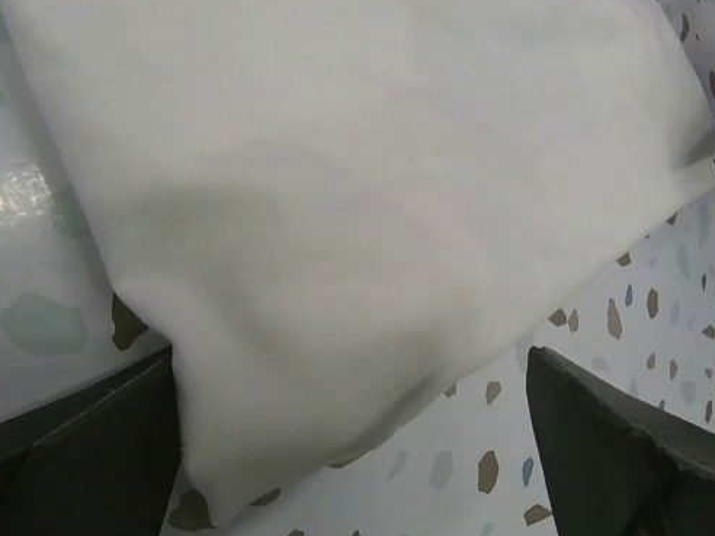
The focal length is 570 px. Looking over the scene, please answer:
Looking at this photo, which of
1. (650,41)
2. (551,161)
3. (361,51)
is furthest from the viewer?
(650,41)

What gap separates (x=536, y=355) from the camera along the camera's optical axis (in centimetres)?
14.0

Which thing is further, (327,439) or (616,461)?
(327,439)

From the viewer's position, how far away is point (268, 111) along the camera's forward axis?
160mm

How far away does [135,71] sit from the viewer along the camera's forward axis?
143 mm

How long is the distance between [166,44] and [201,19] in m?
0.013

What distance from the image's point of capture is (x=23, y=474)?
0.260ft

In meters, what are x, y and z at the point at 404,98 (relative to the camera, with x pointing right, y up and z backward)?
(0.016, 0.057, -0.188)

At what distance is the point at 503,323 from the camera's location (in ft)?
0.648

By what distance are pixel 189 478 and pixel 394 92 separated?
0.130 meters

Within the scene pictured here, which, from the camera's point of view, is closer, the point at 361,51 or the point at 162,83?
the point at 162,83

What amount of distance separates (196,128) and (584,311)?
7.62 inches

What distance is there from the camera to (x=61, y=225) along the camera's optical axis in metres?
0.140

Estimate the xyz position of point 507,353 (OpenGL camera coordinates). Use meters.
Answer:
(0.061, -0.035, -0.227)

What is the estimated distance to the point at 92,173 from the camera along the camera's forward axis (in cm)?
13.5

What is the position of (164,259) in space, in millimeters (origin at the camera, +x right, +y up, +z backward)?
(-47, 2, -142)

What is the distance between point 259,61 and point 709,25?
0.336m

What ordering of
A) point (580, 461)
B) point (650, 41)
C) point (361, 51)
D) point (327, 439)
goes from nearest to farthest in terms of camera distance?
point (580, 461) → point (327, 439) → point (361, 51) → point (650, 41)

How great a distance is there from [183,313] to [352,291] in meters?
0.047

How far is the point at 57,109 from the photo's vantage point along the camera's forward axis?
13.5cm

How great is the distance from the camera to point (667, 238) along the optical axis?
1.009 ft

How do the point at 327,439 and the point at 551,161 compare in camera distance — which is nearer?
the point at 327,439

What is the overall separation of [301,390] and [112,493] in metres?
0.053
